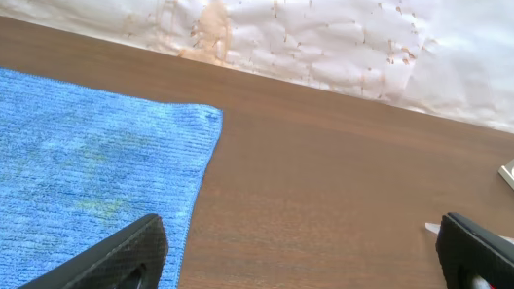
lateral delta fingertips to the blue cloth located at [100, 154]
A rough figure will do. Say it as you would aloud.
Left: two hundred fifteen millimetres.
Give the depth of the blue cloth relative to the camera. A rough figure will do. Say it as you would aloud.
Three hundred twenty-eight millimetres.
